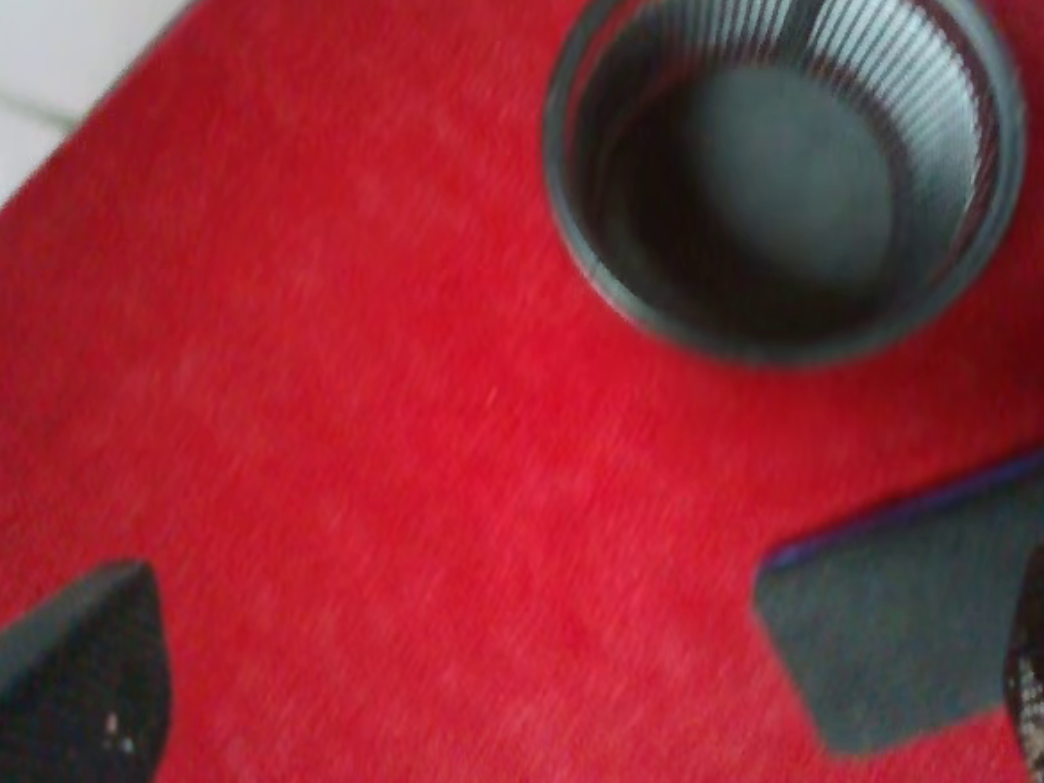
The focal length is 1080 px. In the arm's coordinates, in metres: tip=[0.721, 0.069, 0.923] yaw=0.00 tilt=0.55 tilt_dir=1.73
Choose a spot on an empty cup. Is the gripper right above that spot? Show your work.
Empty cup: at (784, 141)
Going straight down, the gripper lands at: (621, 558)
Offset right in the image ≈ 0.043 m
Offset up in the image ≈ 0.105 m
Image right, in the arm's axes = (cos(yaw), sin(yaw)) = (cos(0.00), sin(0.00)) = (1.000, 0.000)
Image up, in the arm's axes = (-sin(yaw), cos(yaw)) = (0.000, 1.000)
Move = offset right × image right + offset up × image up = 0.043 × (1.000, 0.000) + 0.105 × (0.000, 1.000) = (0.043, 0.105) m
New position = tip + move = (0.721, 0.069) + (0.043, 0.105) = (0.764, 0.174) m
Distance to move = √(0.043² + 0.105²) = 0.113 m
Lined up (within 0.02 m)? 0.113 ≥ 0.02, so no
